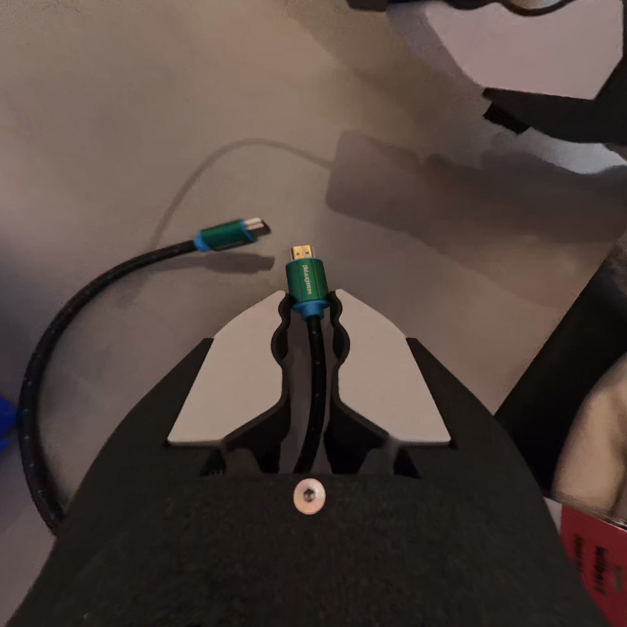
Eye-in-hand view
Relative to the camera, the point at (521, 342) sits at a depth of 18 cm.
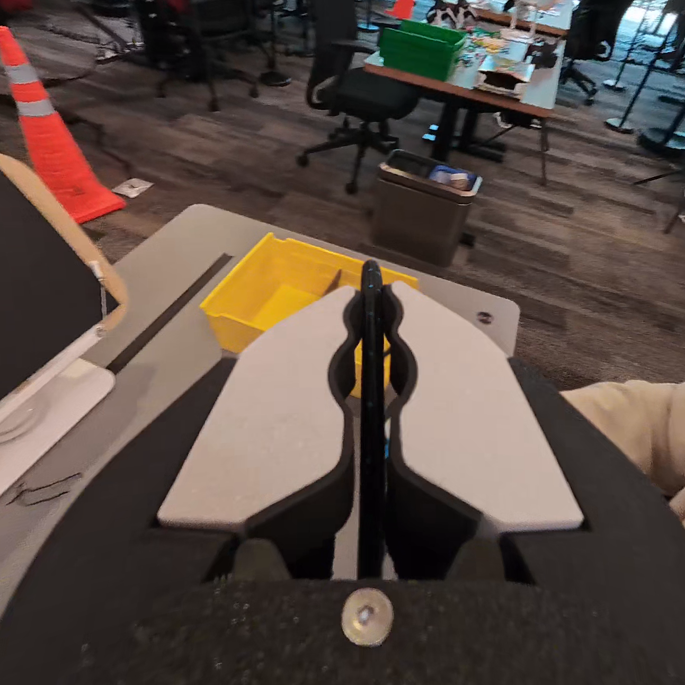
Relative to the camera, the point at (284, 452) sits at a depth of 8 cm.
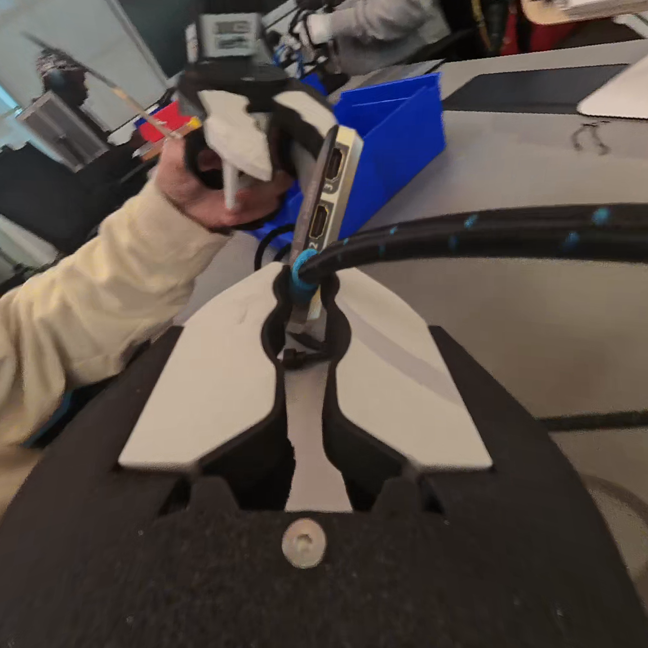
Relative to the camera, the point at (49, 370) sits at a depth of 39 cm.
